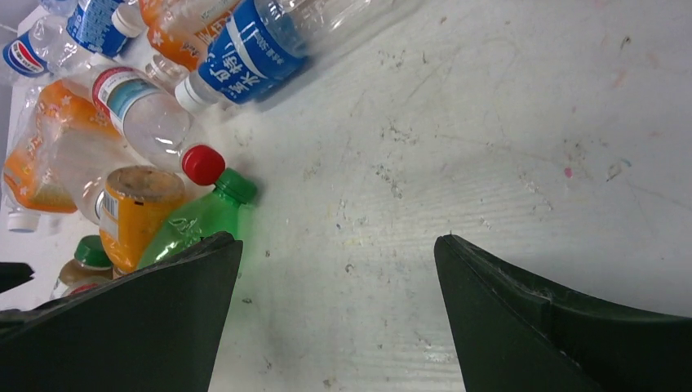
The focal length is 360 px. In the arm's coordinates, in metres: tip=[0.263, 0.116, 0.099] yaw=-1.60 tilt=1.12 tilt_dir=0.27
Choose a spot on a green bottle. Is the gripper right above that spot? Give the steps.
Green bottle: pixel (207, 216)
Spot straight below the gripper: (415, 244)
Error right in the picture ≈ -0.160 m
Error up in the picture ≈ 0.023 m
Picture right, in the arm's axes = (cos(yaw), sin(yaw)) = (cos(-1.60), sin(-1.60)) = (-0.029, -1.000)
Picture up, in the arm's axes = (-sin(yaw), cos(yaw)) = (1.000, -0.029)
Move = error right × picture right + error up × picture up = -0.160 × (-0.029, -1.000) + 0.023 × (1.000, -0.029) = (0.028, 0.159) m
New position = tip + move = (0.263, 0.116) + (0.028, 0.159) = (0.291, 0.275) m
Distance to move = √(0.028² + 0.159²) = 0.161 m
Lined up (within 0.02 m)? 0.161 ≥ 0.02, so no
